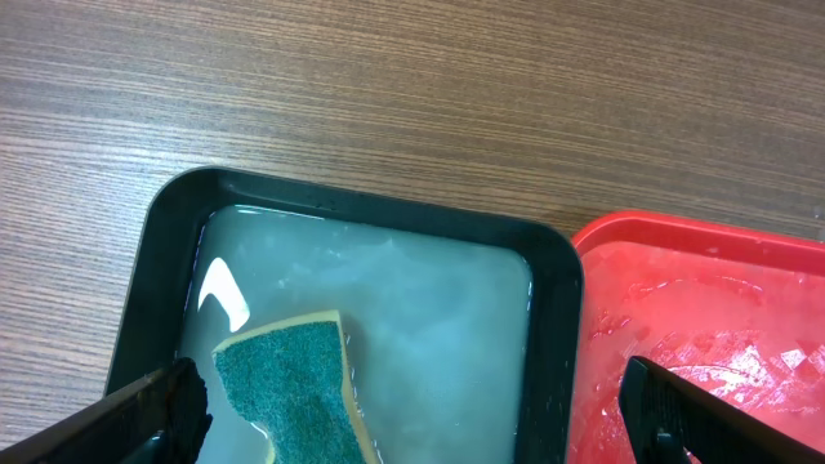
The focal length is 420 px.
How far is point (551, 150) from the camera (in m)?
0.24
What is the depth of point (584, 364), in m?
0.22
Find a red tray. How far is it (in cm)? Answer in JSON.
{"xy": [705, 290], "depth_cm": 23.0}
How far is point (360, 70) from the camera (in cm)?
23.3
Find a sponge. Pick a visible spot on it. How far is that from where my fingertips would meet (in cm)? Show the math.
Where the fingertips would meet: pixel (409, 381), depth ≈ 9.5 cm
Sponge: pixel (281, 366), depth ≈ 17.6 cm
Forward = object depth − fingertip depth = 17.6 − 9.5 = 8.1 cm
Right of the fingertips ≈ -5.5 cm
Down from the fingertips ≈ 2.3 cm
Distance = √(forward² + right² + down²) = √(8.1² + (-5.5)² + 2.3²) = 10.1 cm
